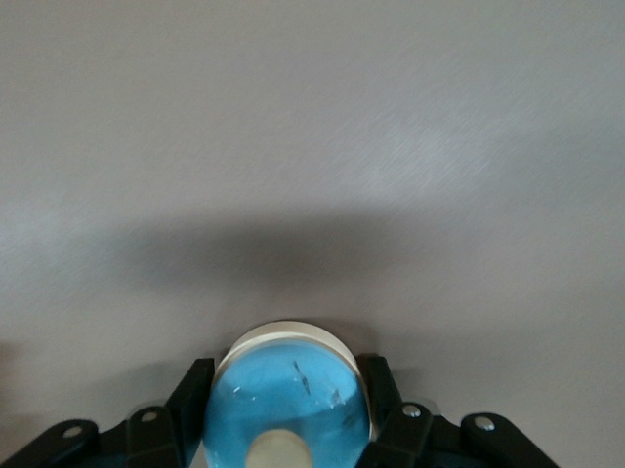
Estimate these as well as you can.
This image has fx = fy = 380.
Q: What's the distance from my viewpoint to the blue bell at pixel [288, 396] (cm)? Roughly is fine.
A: 13 cm
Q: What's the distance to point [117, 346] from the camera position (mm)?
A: 161 mm
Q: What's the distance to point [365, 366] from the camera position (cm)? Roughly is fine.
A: 15 cm
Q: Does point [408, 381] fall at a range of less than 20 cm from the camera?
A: yep
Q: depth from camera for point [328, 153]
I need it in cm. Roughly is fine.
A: 15 cm
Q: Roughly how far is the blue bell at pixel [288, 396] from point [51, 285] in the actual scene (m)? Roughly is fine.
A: 0.11 m
